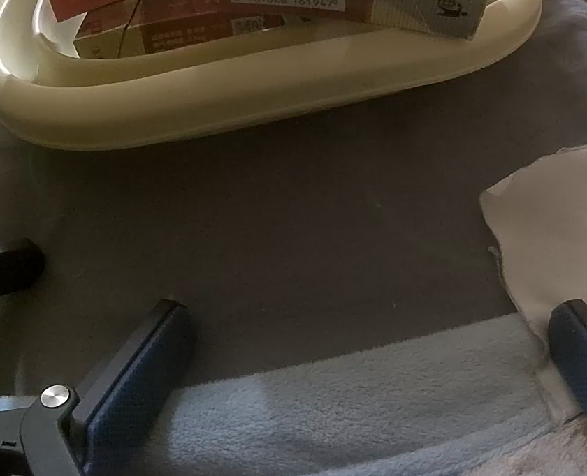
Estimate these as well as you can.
Distance from camera to the spot at pixel [228, 350]: does it exceed 0.066 metres?
Answer:
yes
What distance is the spot at pixel [367, 465] from the camera at? No need to be exact. Tell me briefly.
Answer:
The spot at pixel [367, 465] sits about 0.09 metres away.
What's the distance to the spot at pixel [130, 225] from the camera position? No need to be exact. Tell me briefly.
Answer:
0.13 metres from the camera.
Judging by depth only, is the spot at pixel [112, 284] nearer to the viewer than the spot at pixel [113, 162]?
Answer:
yes
The spot at pixel [583, 5] and the spot at pixel [112, 284]: distance? No need to be exact. Tell me briefly.
Answer:
My estimate is 0.25 metres.
Of the spot at pixel [488, 326] and the spot at pixel [583, 5], which lies nearer to the camera? Tell me briefly.
Answer:
That would be the spot at pixel [488, 326].
how far between the spot at pixel [367, 465] and the spot at pixel [113, 162]
No need to be exact. Tell me briefly.
Answer:
About 0.12 metres, straight-line.
